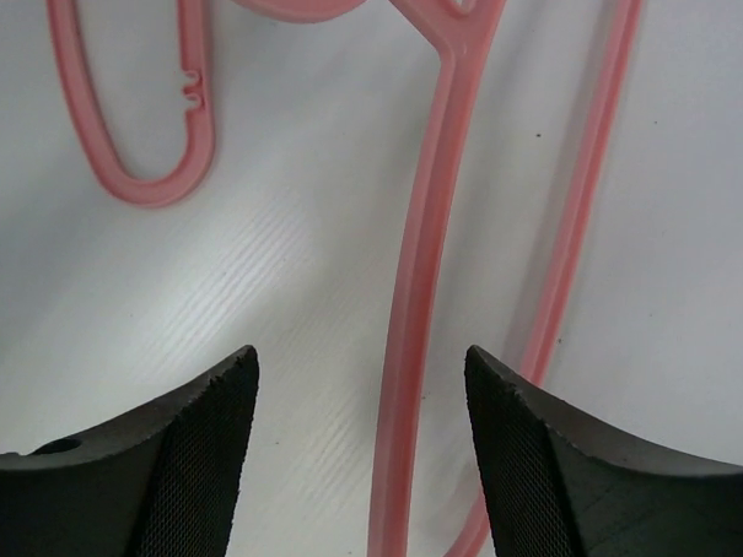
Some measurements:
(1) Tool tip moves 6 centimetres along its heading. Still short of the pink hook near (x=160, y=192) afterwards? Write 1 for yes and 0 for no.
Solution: 1
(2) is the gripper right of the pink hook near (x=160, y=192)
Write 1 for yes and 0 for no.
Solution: 1
